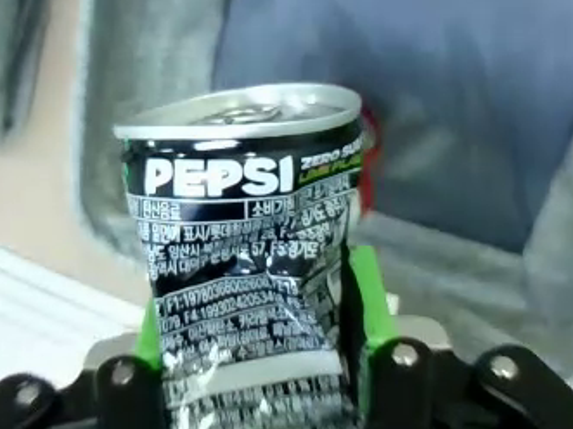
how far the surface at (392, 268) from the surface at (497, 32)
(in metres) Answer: Roughly 0.145m
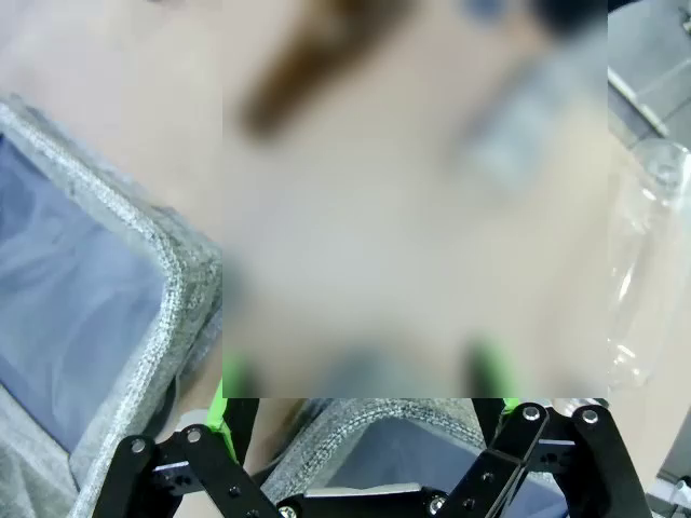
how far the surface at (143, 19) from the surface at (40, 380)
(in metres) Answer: Roughly 0.295m
